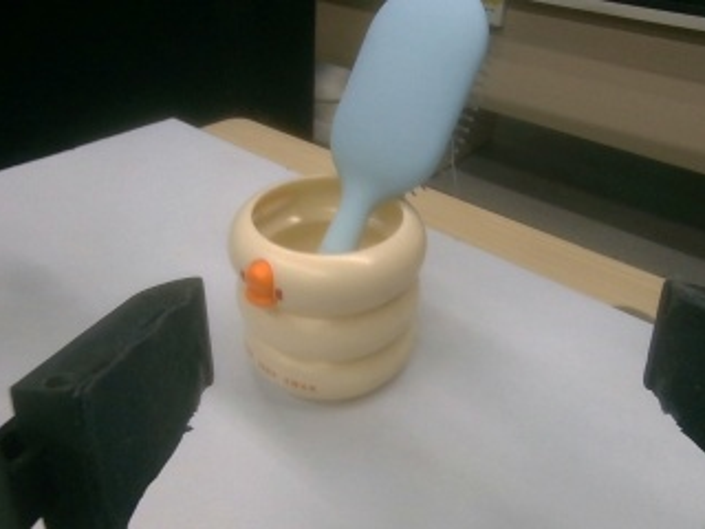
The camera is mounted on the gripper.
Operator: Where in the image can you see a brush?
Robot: 410,100
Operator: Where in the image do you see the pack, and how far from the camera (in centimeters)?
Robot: No pack in view, so I can't say.
